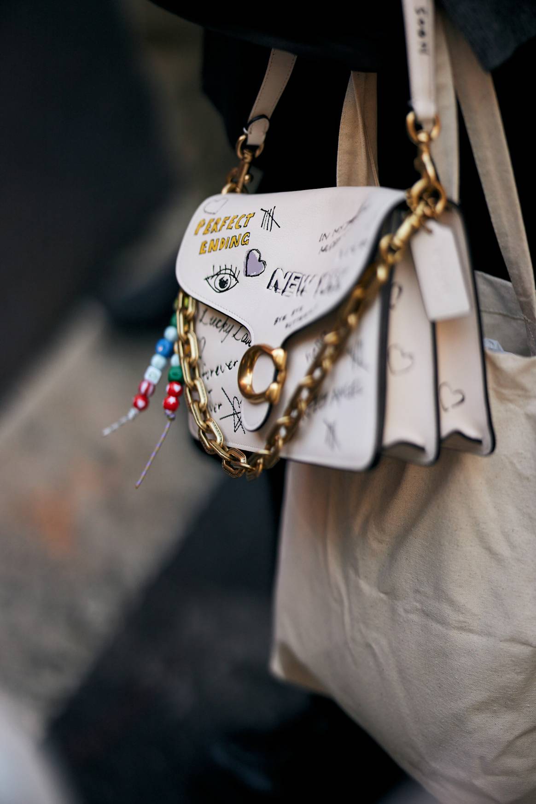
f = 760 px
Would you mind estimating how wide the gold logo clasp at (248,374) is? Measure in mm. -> About 34 millimetres, judging by the image.
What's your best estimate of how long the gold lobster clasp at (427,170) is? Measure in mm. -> It comes to about 55 millimetres.
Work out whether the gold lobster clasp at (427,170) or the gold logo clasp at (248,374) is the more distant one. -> It's the gold logo clasp.
